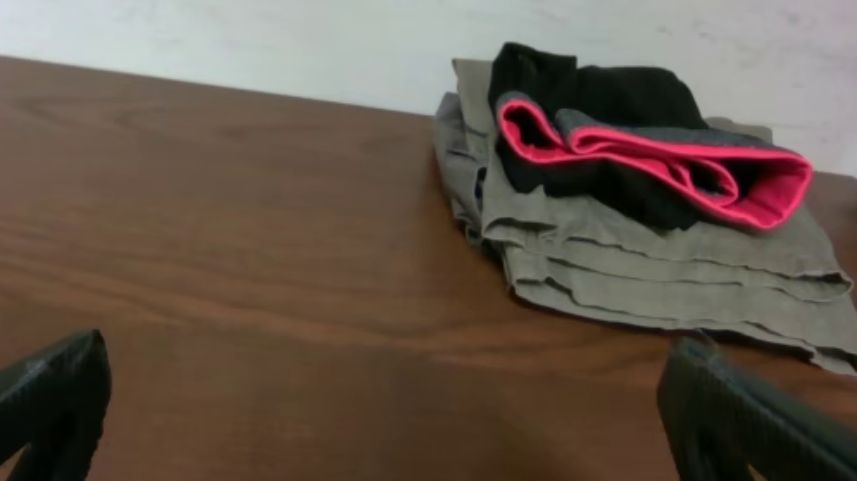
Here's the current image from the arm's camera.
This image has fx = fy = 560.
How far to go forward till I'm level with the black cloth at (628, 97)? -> 366 mm.
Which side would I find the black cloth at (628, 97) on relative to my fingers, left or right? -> My answer: right.
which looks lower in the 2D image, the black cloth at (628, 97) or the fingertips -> The fingertips are lower in the 2D image.
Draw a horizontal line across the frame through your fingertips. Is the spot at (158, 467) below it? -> Yes.
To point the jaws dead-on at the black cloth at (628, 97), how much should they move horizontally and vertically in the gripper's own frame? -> Move 195 mm right and 59 mm down.
